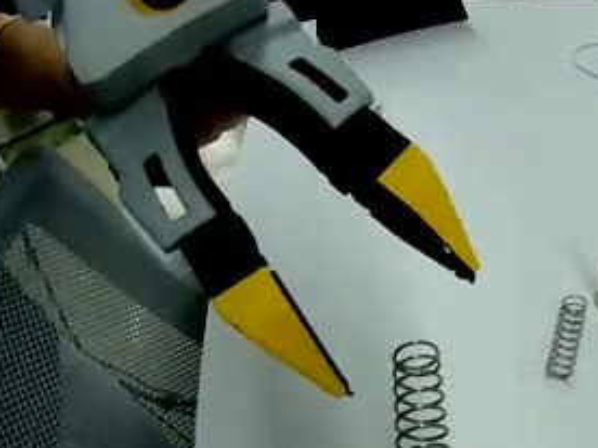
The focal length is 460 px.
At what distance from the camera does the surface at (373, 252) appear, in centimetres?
31.4 cm
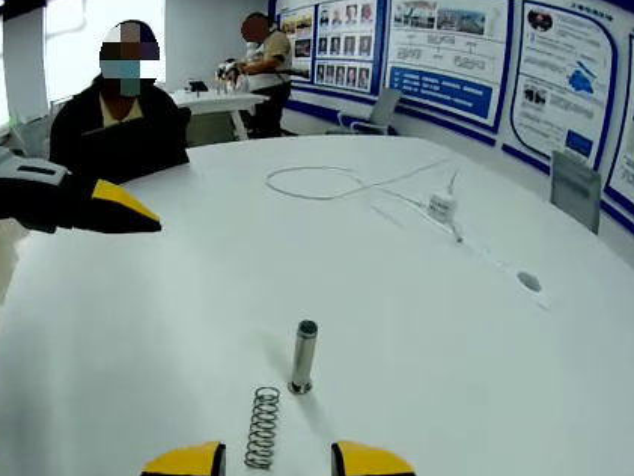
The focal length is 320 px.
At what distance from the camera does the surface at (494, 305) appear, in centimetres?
30.1 cm
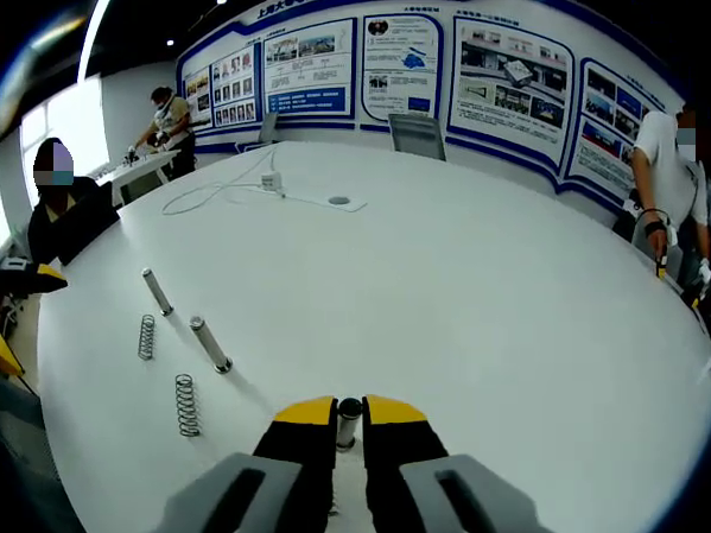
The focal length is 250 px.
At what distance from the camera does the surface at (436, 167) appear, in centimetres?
72.7 cm
